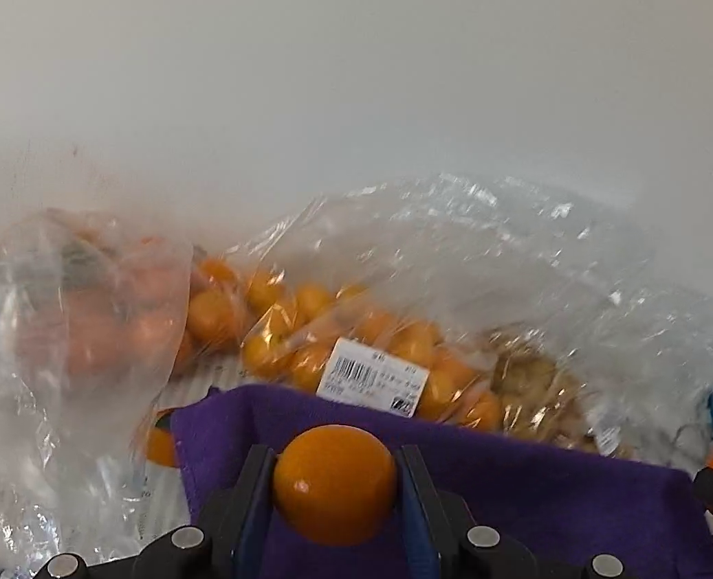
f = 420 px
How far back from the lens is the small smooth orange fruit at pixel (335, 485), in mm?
Around 91 mm.

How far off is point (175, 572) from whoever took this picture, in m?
About 0.056 m.

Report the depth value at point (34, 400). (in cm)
Roughly 13.9 cm.

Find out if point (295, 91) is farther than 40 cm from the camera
No

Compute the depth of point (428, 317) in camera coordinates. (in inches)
I'd say 10.5 in.

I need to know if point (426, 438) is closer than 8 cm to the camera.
No

